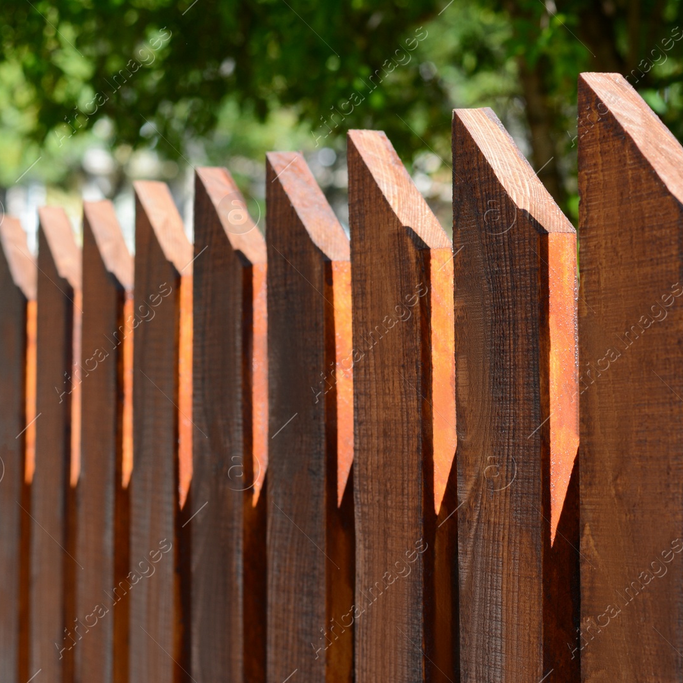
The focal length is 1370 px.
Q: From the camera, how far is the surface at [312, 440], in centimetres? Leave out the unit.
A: 92.0
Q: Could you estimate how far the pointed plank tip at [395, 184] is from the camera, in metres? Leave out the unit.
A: 0.878
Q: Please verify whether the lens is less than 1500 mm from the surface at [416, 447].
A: yes
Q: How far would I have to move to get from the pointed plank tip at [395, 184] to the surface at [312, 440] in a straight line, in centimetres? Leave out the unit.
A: 18.1
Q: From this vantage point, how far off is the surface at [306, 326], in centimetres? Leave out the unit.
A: 92.7
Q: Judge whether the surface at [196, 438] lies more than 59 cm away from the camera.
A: yes
